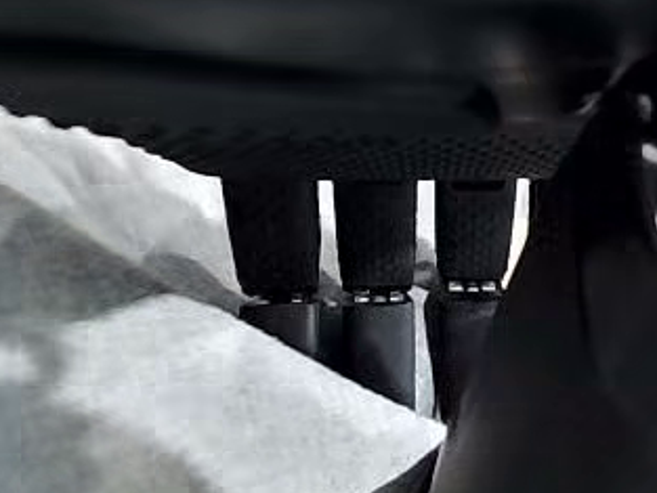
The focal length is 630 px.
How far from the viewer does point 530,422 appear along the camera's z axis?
67 mm

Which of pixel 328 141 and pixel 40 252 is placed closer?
pixel 328 141

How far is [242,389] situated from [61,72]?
6.1 centimetres

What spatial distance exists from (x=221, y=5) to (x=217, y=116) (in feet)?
0.05

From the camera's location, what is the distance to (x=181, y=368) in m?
0.11

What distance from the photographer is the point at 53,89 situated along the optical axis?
74 millimetres

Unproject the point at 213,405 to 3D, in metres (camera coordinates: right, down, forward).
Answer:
(-0.018, 0.026, 0.112)

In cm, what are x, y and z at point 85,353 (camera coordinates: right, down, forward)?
(-3.8, 1.7, 11.3)

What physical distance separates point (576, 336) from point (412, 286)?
3.26 inches

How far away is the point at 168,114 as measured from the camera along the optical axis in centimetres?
7.4

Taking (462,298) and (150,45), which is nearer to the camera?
(150,45)

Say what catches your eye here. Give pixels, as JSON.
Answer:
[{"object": "white cloth", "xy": [28, 429]}]

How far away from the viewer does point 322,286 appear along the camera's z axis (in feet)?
0.45

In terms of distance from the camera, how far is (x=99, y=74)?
0.07 m

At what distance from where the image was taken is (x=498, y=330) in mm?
74

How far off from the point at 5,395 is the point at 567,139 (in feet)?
0.30

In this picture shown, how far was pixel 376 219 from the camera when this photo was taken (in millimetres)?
122

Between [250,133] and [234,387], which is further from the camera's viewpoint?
[234,387]
